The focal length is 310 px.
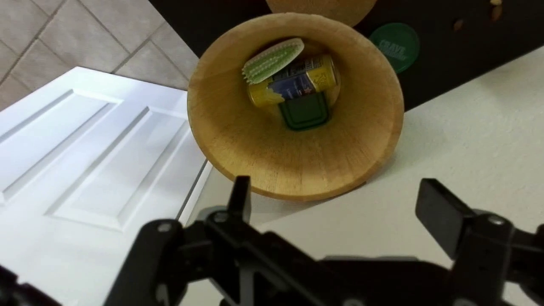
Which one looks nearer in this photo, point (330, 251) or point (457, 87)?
point (330, 251)

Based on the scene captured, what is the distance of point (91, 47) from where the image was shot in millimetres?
1432

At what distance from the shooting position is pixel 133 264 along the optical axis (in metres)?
0.09

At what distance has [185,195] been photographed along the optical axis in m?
1.01

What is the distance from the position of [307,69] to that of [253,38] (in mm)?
117

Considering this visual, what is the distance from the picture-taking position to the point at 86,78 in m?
1.44

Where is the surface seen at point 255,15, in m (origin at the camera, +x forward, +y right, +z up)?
(0.511, -0.031, 0.228)

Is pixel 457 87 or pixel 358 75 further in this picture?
pixel 457 87

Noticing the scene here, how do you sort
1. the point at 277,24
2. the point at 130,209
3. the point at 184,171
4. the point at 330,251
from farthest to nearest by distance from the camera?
the point at 184,171 → the point at 130,209 → the point at 330,251 → the point at 277,24

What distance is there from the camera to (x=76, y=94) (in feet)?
4.37

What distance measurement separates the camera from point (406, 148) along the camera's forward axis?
0.52m

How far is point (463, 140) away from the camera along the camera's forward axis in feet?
1.50

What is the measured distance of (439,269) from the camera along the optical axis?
0.09 meters

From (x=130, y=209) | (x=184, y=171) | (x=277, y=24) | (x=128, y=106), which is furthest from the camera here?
(x=128, y=106)

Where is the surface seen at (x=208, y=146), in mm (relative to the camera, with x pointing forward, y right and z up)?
(502, -107, 13)

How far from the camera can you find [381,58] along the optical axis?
0.38m

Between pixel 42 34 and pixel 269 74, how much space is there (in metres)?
1.46

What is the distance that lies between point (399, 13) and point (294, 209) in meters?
0.37

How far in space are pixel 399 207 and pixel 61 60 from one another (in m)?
1.67

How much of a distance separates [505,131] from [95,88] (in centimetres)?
149.5

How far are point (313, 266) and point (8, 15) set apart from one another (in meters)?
1.88

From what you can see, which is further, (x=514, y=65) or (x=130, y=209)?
(x=130, y=209)

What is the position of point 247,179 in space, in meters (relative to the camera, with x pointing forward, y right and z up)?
(0.147, -0.012, -0.012)
